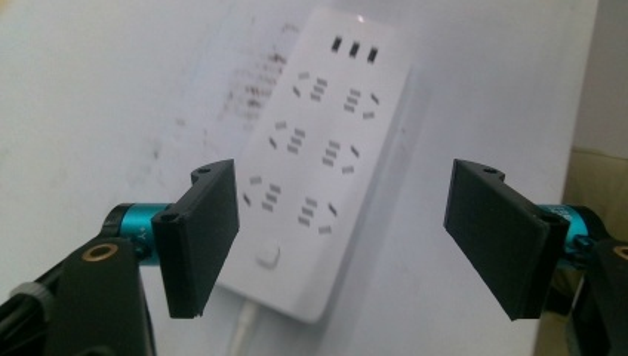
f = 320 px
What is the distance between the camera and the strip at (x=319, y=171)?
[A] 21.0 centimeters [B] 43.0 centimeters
A
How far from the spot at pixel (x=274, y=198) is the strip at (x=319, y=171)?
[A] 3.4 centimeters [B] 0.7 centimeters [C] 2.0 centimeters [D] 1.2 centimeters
A
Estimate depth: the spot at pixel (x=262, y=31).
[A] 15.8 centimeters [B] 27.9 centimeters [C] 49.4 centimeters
B
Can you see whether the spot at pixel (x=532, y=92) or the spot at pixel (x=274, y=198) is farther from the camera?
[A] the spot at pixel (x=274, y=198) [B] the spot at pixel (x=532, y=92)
B
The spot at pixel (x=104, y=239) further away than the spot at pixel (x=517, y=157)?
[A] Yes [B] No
B
